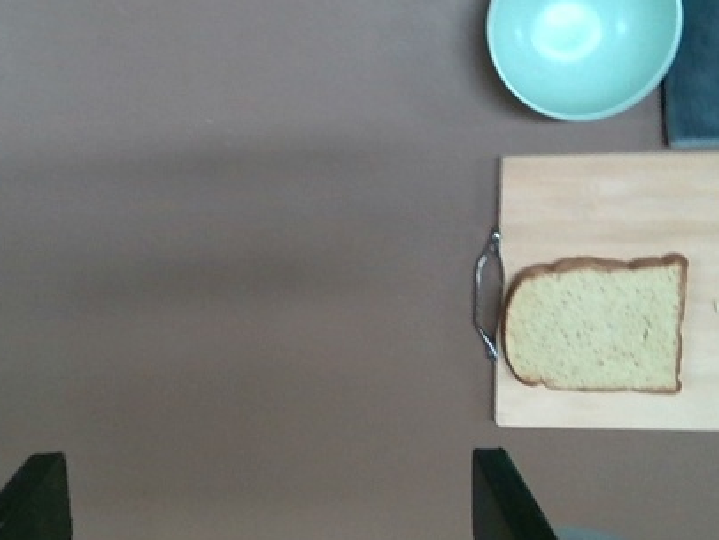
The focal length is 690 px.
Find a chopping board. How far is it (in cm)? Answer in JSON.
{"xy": [622, 204], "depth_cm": 54.6}
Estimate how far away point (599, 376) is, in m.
0.561
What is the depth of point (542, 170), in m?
0.547
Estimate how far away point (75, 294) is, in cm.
61.9
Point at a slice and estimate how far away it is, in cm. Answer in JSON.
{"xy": [590, 324], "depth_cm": 55.2}
